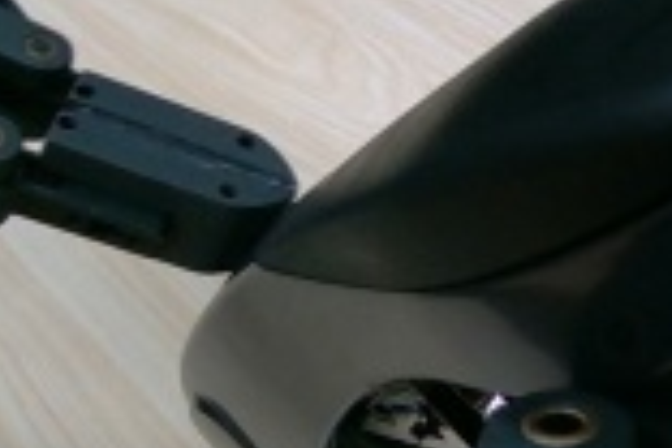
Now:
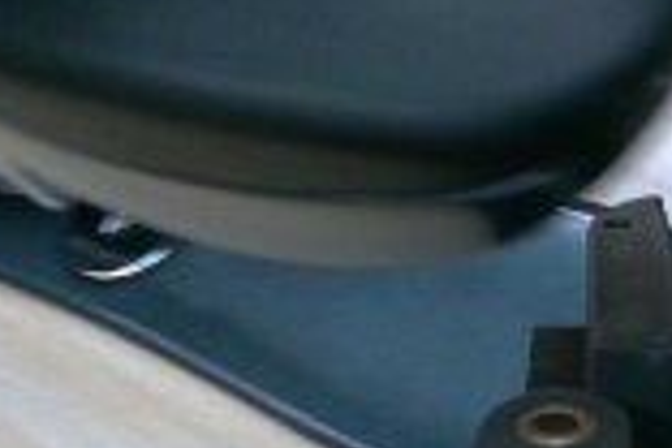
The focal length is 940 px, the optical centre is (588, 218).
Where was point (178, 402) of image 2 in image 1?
out of view
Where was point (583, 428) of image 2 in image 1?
on the gripper
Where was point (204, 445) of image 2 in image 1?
out of view
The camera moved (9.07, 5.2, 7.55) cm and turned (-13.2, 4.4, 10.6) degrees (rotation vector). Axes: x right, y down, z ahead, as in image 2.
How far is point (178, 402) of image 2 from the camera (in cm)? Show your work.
Match in image 1: out of view, so can't triangulate
Depth by eye ~ 15.0 cm
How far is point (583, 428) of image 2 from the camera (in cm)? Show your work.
Match in image 1: it moves with the camera, so can't triangulate
Depth by eye ~ 7.2 cm
